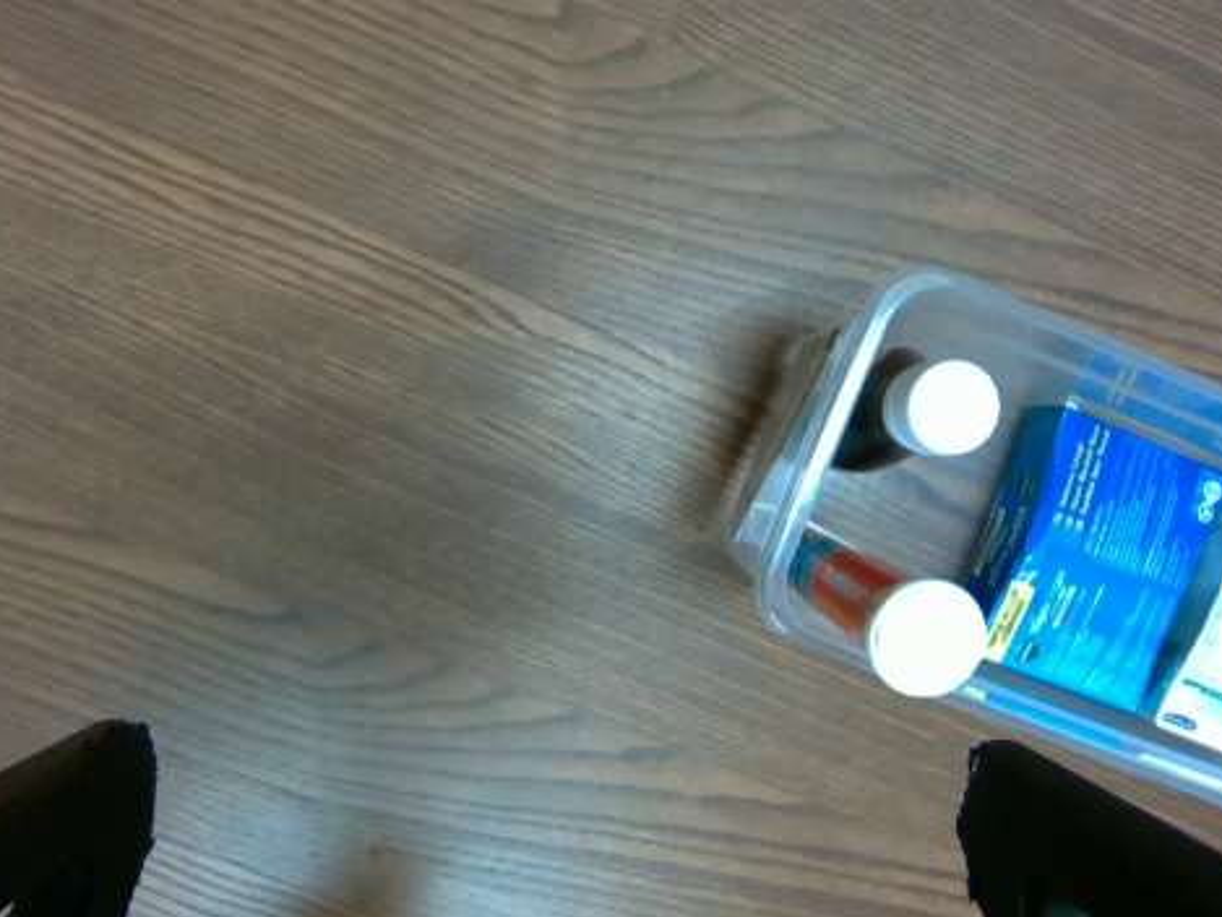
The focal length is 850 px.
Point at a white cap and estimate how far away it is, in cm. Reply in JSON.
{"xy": [944, 392], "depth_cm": 26.0}
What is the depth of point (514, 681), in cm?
37.7
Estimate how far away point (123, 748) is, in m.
0.090
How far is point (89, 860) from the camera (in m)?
0.084
